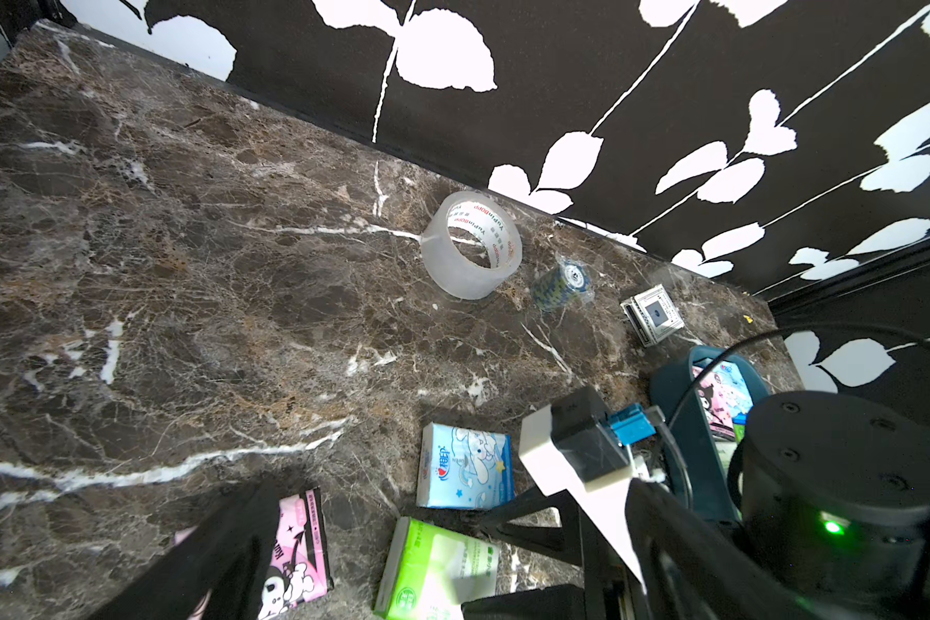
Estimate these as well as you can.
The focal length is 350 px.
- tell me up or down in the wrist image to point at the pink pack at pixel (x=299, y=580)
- down
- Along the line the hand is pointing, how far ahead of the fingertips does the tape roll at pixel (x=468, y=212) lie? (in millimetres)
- around 320 millimeters
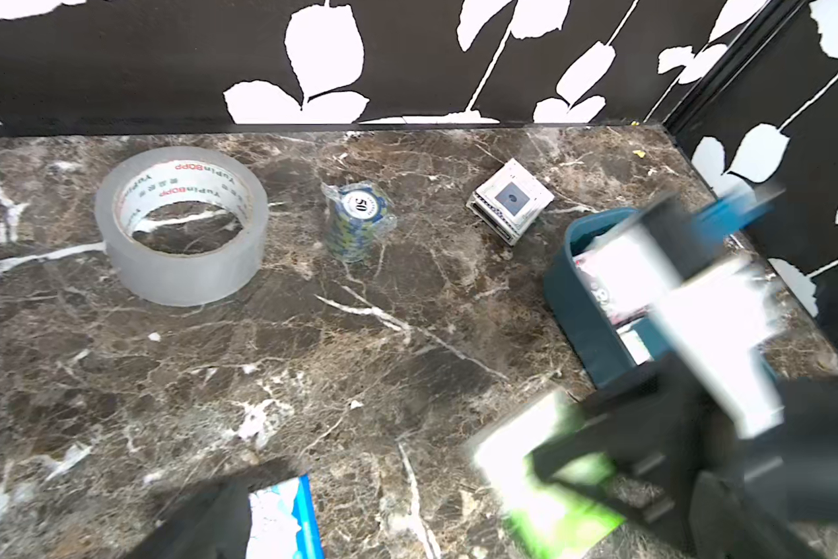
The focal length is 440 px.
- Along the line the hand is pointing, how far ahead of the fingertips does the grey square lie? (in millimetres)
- around 393 millimeters
